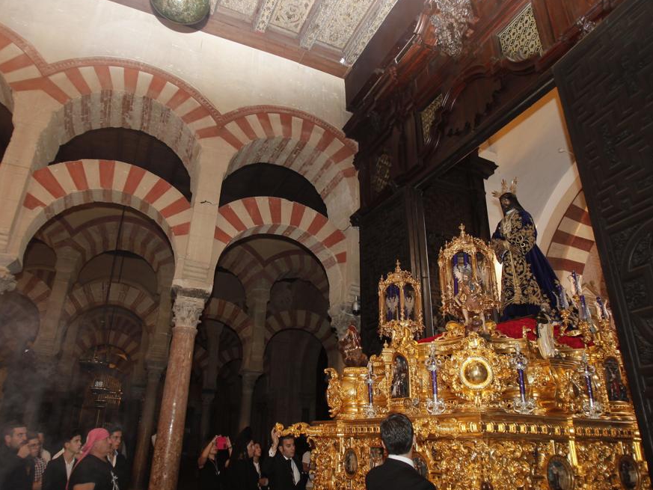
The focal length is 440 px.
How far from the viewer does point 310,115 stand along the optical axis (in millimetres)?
6410

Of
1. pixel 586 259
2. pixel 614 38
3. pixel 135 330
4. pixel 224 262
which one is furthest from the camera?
pixel 135 330

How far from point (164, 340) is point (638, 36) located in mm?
7506

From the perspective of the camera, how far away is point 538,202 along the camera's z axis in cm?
597

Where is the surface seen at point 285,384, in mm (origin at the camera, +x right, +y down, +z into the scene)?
(-1062, 3588, 11151)

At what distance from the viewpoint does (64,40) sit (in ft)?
17.6

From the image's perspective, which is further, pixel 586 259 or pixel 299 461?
pixel 586 259

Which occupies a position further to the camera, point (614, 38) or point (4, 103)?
point (4, 103)

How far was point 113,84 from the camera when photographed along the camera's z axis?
17.7 ft

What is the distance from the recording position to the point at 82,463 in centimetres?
253

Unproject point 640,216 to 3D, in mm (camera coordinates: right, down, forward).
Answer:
(1665, -147, 2422)

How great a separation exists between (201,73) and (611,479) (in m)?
5.98

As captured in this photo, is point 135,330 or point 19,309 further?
point 135,330

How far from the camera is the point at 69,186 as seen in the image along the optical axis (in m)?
4.93

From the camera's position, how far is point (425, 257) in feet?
15.2

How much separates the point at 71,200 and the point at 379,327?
3.75 metres

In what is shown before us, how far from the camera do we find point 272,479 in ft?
11.0

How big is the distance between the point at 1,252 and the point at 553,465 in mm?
4919

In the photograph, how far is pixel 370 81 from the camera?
5.97 metres

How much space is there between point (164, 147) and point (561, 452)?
6.95m

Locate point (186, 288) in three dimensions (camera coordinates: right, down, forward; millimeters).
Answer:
(-1570, 489, 4892)

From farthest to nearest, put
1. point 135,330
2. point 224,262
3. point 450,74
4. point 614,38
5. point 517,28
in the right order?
1. point 135,330
2. point 224,262
3. point 450,74
4. point 517,28
5. point 614,38

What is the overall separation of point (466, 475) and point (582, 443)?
731 mm
